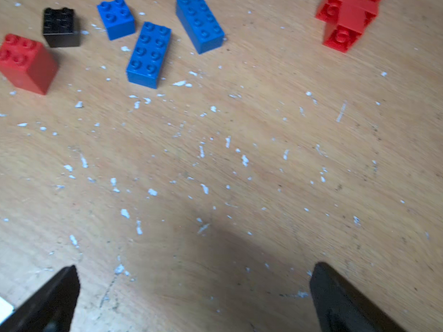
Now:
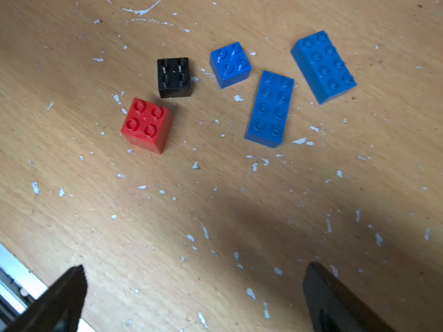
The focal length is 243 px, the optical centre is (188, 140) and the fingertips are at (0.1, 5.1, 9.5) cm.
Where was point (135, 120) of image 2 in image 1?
[6, 51]
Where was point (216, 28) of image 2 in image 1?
out of view
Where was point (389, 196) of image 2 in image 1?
[255, 125]
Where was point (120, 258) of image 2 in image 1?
out of view
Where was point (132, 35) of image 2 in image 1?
out of view
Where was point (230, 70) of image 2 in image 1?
[113, 19]
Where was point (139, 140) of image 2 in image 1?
[12, 73]
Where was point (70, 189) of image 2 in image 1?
out of view
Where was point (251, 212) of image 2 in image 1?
[130, 143]
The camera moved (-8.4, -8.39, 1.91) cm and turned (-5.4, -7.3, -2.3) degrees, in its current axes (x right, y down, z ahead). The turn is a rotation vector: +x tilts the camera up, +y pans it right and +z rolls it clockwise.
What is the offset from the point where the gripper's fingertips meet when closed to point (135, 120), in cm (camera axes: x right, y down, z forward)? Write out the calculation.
Same point in image 1: (6, 51)
Lens distortion: small
Without the rotation = (6, 51) rotated by (5.4, 7.3, 2.3) degrees = (48, 26)
Shift in y = 26 - 120 = -94 px
Pixels from centre = 26 - 140 = -114 px
Depth = (focal length * move down - pixels from centre * move ahead) / shift = (243 * (-8.39) - (-114) * 1.91) / (-94) = (-2038.77 - (-217.74)) / (-94) = -1821.03 / (-94) = 19.4 cm
Right of the camera = (x - centre x) * depth / focal length = (135 - 188) * 19.4 / 243 = -4.2 cm
Down from the camera = (y - centre y) * depth / focal length = (120 - 140) * 19.4 / 243 = -1.6 cm
Offset = (right, down, depth) - fingertips = (-4.2, -1.6, 19.4) - (0.1, 5.1, 9.5) = (-4.3, -6.7, 9.9) cm
Is that point where the fingertips would close? no
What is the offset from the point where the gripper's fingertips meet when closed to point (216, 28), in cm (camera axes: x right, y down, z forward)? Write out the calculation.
Same point in image 1: out of view, so can't triangulate
Estimated depth: about 27.2 cm
Right of the camera: about 3.1 cm
Down from the camera: about -11.7 cm
Offset = (right, down, depth) - fingertips = (3.1, -11.7, 27.2) - (0.1, 5.1, 9.5) = (3.0, -16.8, 17.7) cm
Is that point where the fingertips would close? no
